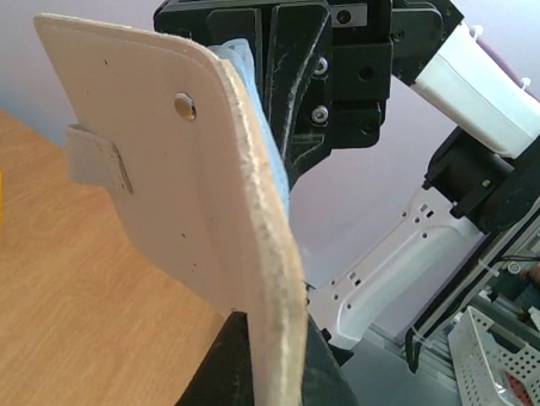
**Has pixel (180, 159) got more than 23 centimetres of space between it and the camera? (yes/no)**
no

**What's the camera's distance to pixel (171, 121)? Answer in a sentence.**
By my estimate, pixel (171, 121) is 10.5 centimetres from the camera.

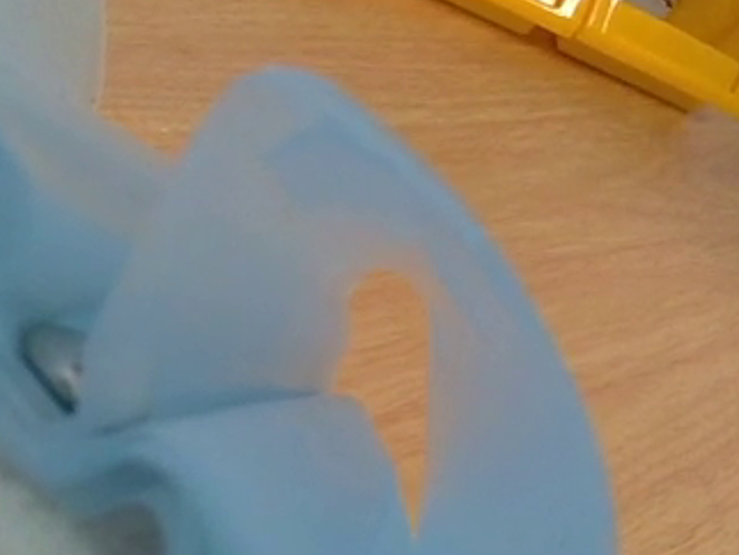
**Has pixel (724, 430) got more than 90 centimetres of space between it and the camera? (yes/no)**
no

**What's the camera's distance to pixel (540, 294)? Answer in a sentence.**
By my estimate, pixel (540, 294) is 37.7 centimetres from the camera.

